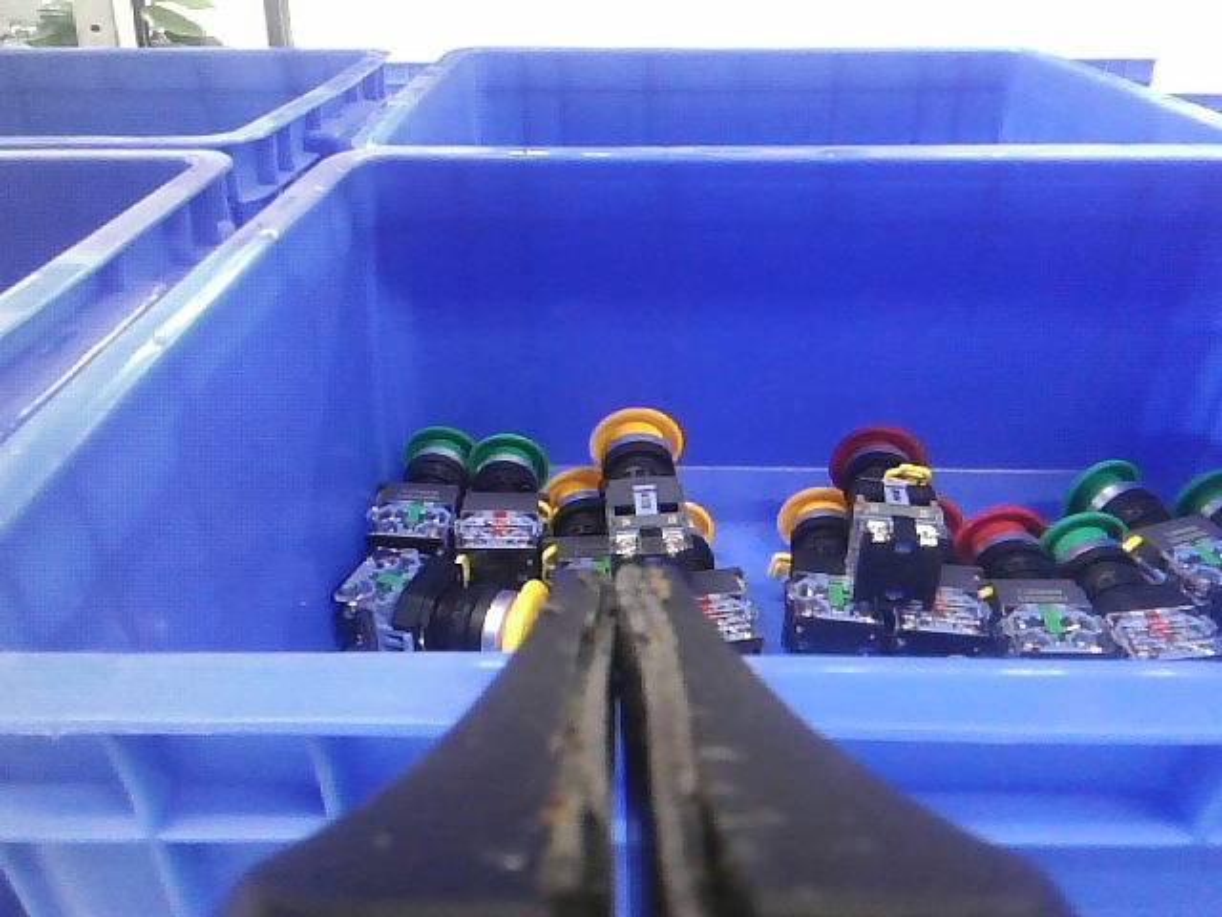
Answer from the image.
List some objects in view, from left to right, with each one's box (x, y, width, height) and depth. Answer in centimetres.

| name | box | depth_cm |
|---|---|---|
| blue plastic bin | [0, 48, 386, 174] | 68.6 |
| blue plastic bin | [0, 147, 1222, 770] | 23.8 |
| blue plastic bin | [0, 151, 233, 290] | 30.4 |
| blue plastic bin | [357, 50, 865, 97] | 70.0 |

